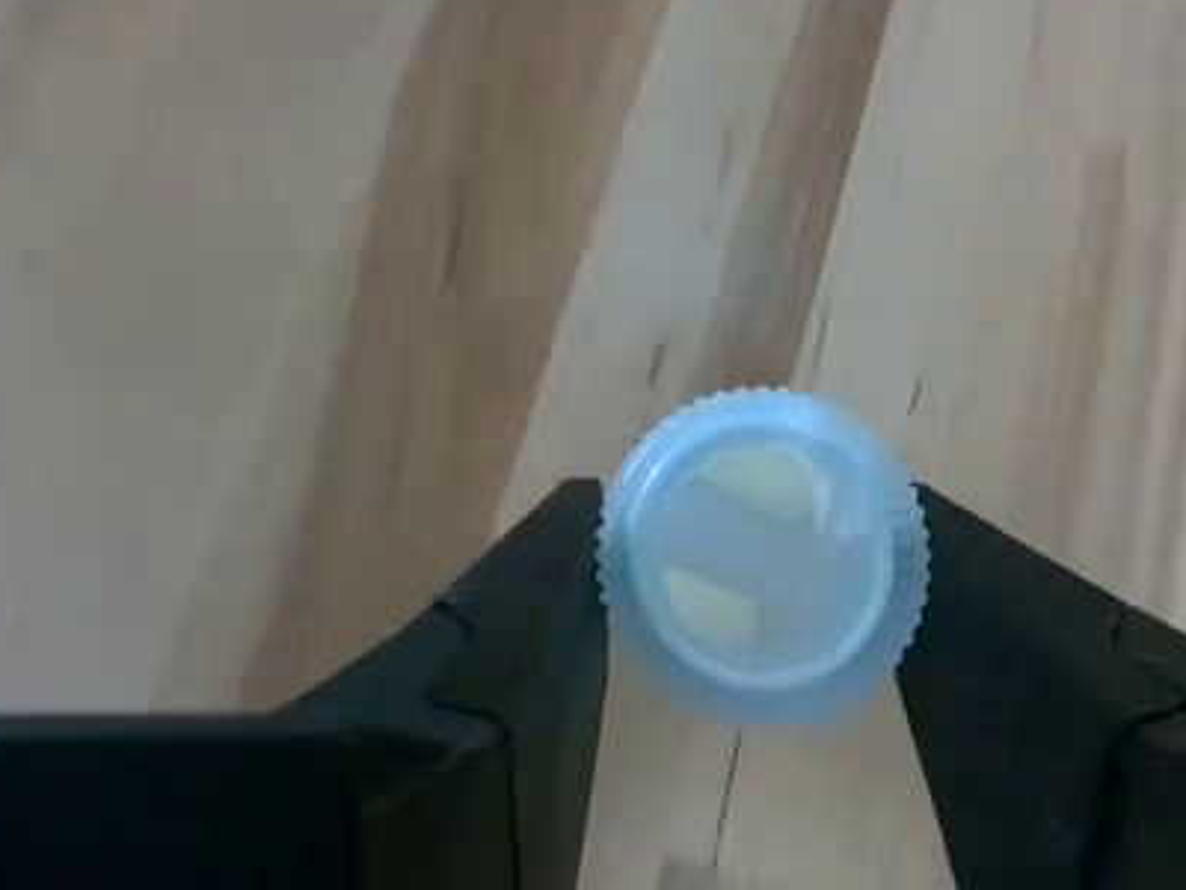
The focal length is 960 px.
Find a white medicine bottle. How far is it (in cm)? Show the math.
Position in the image: (760, 559)
Edge pixels: (763, 387), (763, 722)
Size in pixels = 722 - 387 = 335 px
Actual size ~ 3.2 cm
Distance = focal length * actual size / size in pixels = 960 * 3.2 / 335 = 9.2 cm
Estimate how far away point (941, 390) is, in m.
0.183
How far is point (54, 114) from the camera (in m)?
0.172
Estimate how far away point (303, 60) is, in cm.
18.0
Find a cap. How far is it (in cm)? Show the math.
Position in the image: (615, 568)
Edge pixels: (763, 390), (763, 722)
Size in pixels = 722 - 390 = 332 px
Actual size ~ 3.1 cm
Distance = focal length * actual size / size in pixels = 960 * 3.1 / 332 = 9.0 cm
